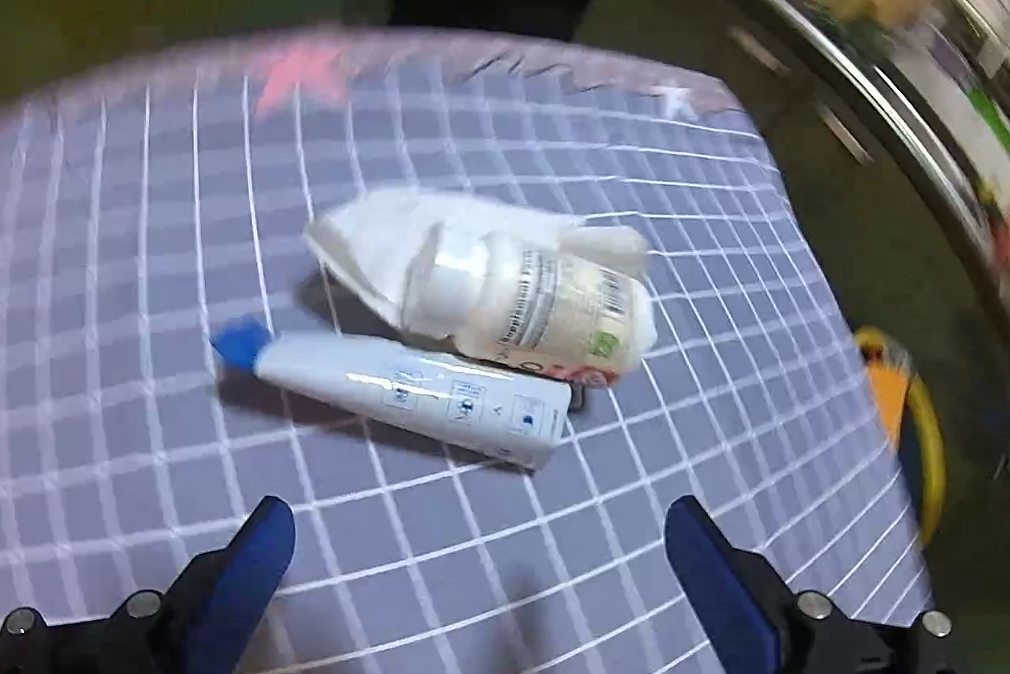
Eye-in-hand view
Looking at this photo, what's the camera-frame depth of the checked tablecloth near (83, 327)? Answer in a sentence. The camera is separated from the checked tablecloth by 14.7 centimeters.
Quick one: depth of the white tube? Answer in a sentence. Looking through the camera, the white tube is about 15.2 centimeters away.
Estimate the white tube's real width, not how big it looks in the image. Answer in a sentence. The white tube measures 2.6 centimeters across.
